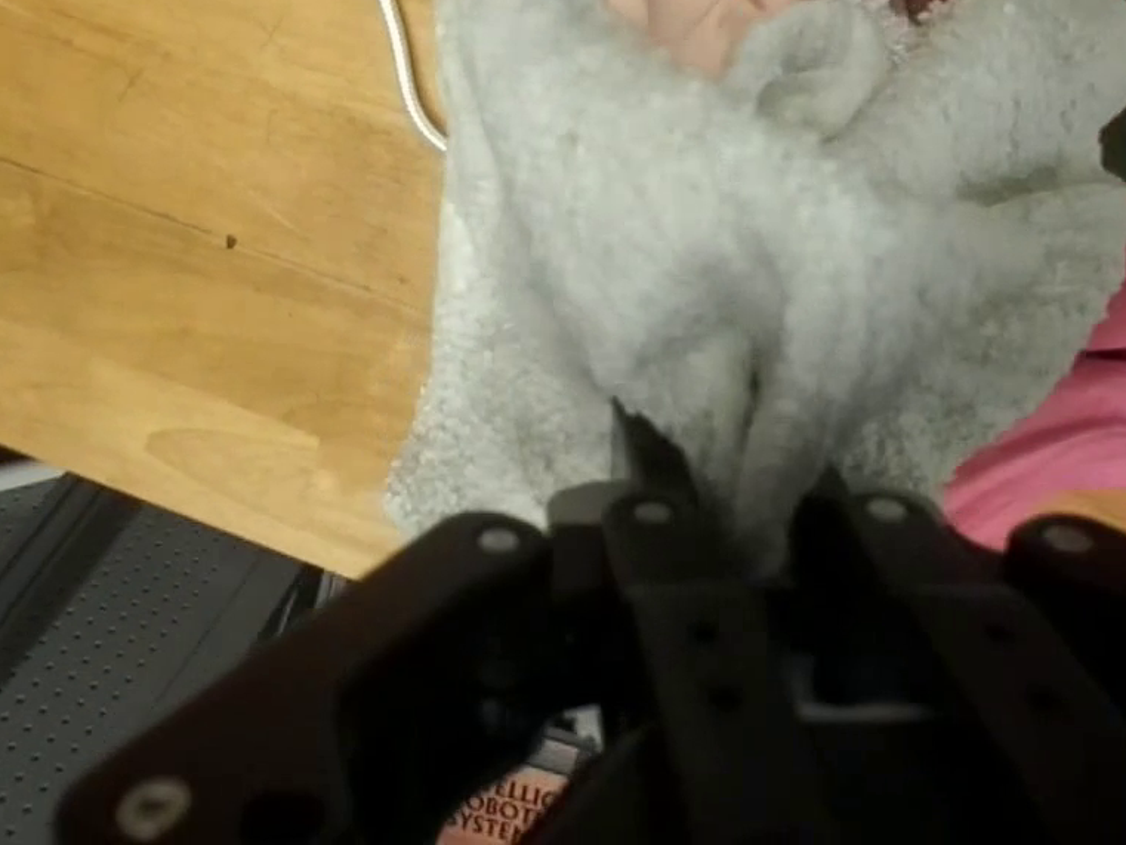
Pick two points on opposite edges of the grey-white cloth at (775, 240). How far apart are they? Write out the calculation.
Physical span ≈ 8.1 cm
Opposite edges: (745, 548), (798, 6)
Span in pixels = √((798 - 745)² + (548 - 6)²) = 545 px
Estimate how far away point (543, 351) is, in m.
0.165
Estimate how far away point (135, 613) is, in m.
1.245
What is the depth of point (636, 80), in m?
0.149
